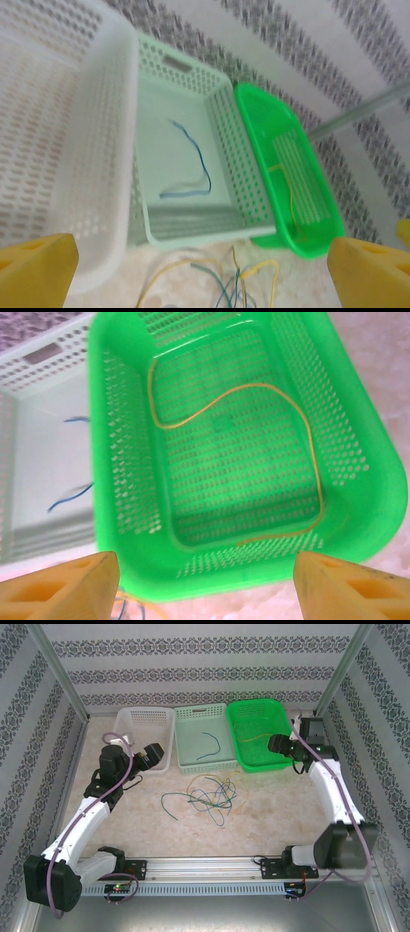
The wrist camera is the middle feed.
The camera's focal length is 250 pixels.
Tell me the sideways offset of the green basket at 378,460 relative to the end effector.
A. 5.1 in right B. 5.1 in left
A.

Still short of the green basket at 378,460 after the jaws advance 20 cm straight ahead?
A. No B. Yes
A.

